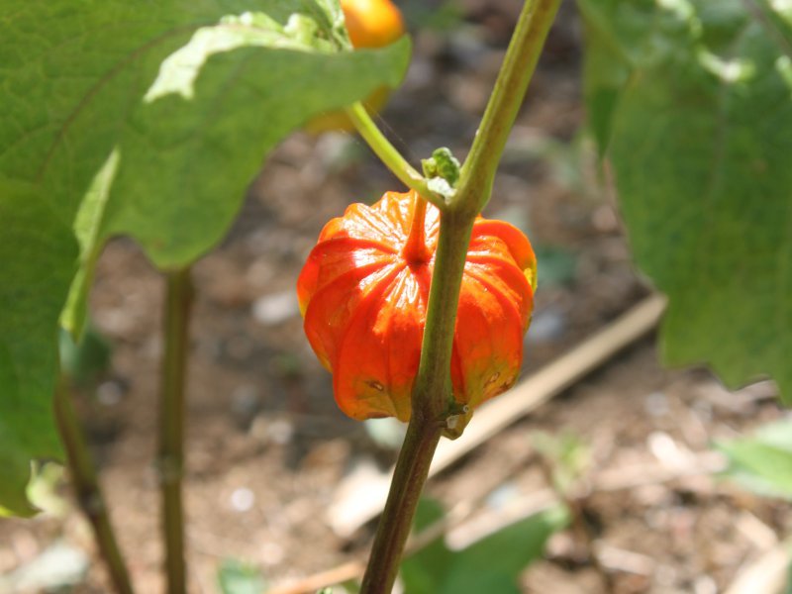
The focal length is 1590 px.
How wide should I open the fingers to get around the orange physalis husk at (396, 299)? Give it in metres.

0.043 meters

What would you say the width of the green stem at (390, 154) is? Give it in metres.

0.003 meters

